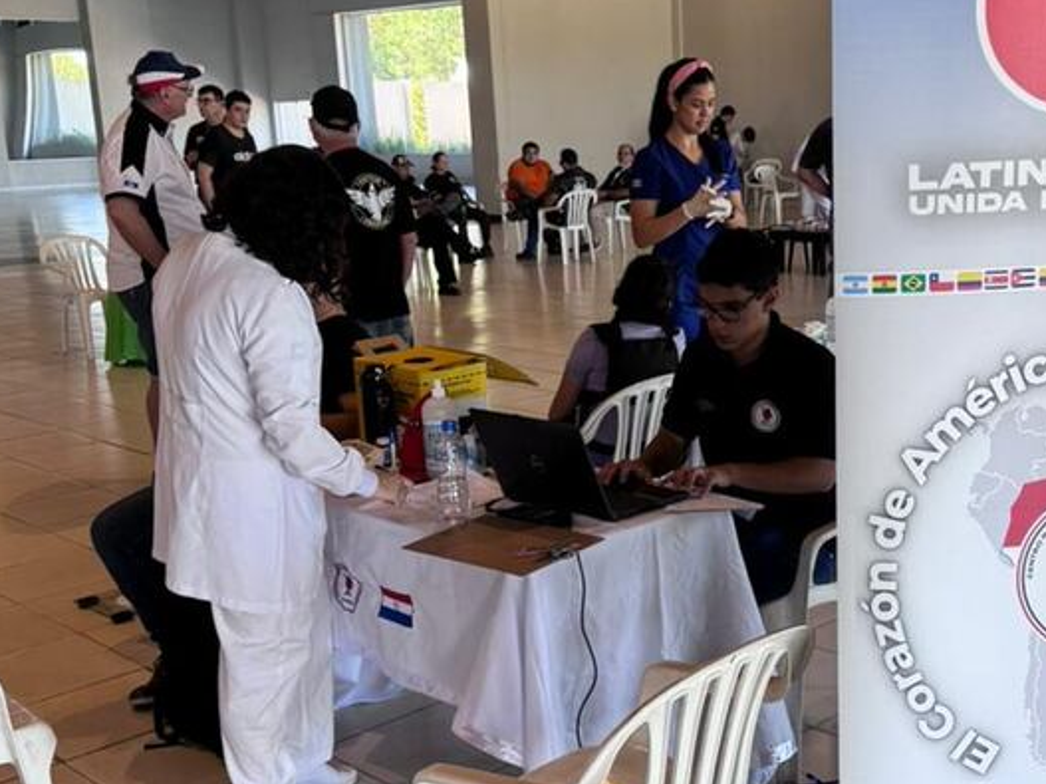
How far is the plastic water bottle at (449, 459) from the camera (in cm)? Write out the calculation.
Edges: (432, 384), (460, 519)
Real span: about 29.0 cm
Apparent span = sqrt((460 - 432)^2 + (519 - 384)^2) = 138 px
Focal length: about 1410 px
Depth = focal length * real span / apparent span = 1410 * 29.0 / 138 = 296.3 cm
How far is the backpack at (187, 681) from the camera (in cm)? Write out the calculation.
Edges: (186, 597), (186, 746)
Real span: about 34.4 cm
Apparent span = 746 - 597 = 149 px
Depth = focal length * real span / apparent span = 1410 * 34.4 / 149 = 325.5 cm
